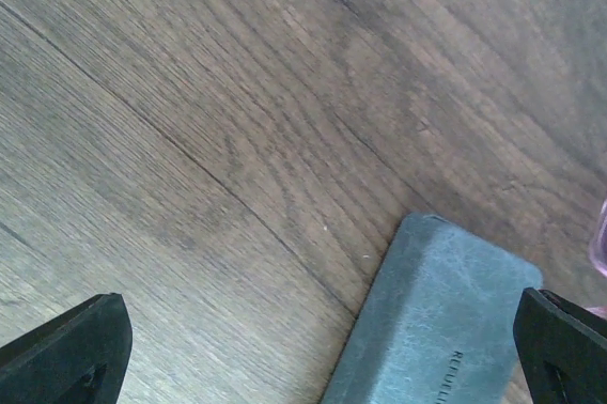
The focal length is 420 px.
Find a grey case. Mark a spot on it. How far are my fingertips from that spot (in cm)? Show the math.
Where the fingertips would meet: at (323, 316), depth ≈ 9.5 cm
Grey case: at (429, 352), depth ≈ 17.1 cm
Forward = object depth - fingertip depth = 17.1 - 9.5 = 7.6 cm
Right of the fingertips ≈ 4.4 cm
Down from the fingertips ≈ 4.3 cm
Total distance = sqrt(forward^2 + right^2 + down^2) = sqrt(7.6^2 + 4.4^2 + 4.3^2) = 9.8 cm
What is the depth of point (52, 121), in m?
0.16
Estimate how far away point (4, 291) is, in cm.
15.4
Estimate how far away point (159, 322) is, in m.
0.17
